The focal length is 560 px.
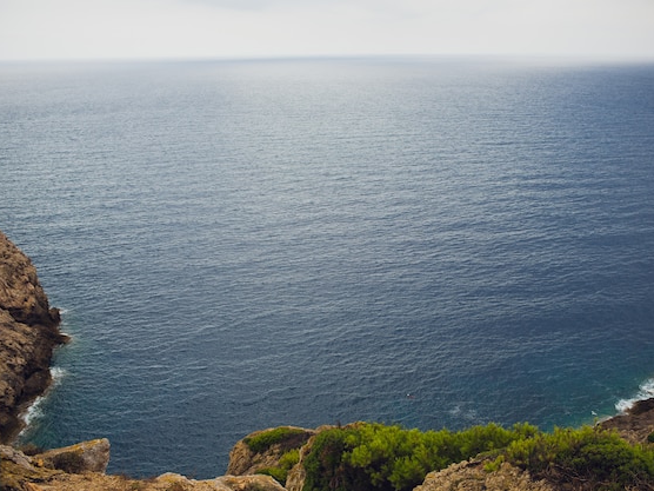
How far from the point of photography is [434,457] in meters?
38.0

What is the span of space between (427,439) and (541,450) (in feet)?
35.5

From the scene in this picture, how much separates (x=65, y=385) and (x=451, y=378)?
53049 mm

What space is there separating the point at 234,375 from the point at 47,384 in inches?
1005

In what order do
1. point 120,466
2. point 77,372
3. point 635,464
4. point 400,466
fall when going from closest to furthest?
point 635,464 → point 400,466 → point 120,466 → point 77,372

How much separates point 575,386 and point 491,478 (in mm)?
51515

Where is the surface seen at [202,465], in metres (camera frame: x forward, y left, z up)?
(64.80, 14.17, -25.20)

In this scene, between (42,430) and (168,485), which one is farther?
(42,430)

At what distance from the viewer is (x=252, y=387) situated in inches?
3025

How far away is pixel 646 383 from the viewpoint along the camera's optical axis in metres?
75.5

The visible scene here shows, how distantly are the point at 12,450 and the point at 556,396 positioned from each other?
64.6m

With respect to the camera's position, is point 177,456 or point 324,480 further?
point 177,456

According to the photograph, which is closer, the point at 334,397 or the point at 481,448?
the point at 481,448

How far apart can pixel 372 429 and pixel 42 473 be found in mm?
21750

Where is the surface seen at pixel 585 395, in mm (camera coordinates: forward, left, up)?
(74217, -34333, -19893)

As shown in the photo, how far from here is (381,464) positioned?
38359mm

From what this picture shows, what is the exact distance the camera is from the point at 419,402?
7313 cm

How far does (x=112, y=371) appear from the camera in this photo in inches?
3170

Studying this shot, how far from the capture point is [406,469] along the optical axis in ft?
120

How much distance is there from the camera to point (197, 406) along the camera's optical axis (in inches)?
2906

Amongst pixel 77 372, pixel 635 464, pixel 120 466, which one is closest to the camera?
pixel 635 464

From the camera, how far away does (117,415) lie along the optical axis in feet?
239

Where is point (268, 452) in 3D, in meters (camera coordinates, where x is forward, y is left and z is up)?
(51.93, 5.33, -19.05)
